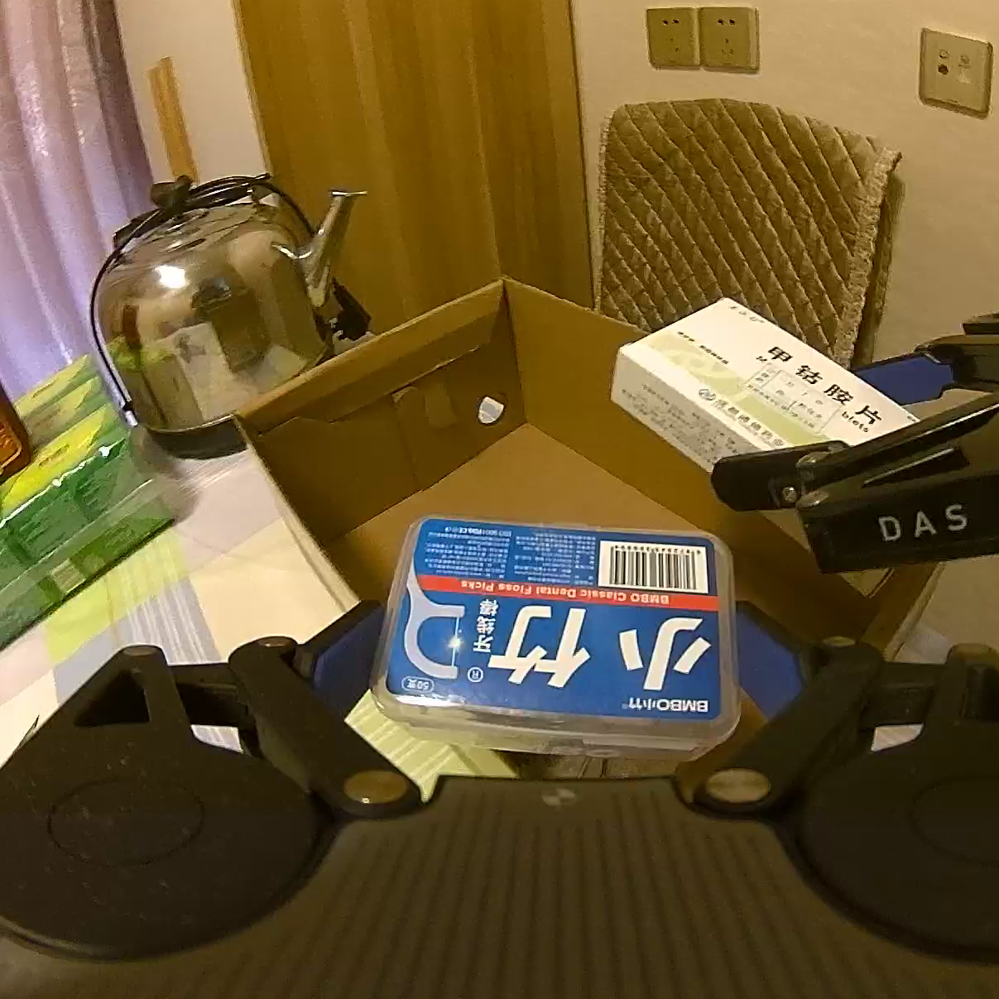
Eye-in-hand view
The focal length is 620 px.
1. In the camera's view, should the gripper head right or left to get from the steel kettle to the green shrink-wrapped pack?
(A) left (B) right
(A) left
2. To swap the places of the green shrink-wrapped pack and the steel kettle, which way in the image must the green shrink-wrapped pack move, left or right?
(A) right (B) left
(A) right
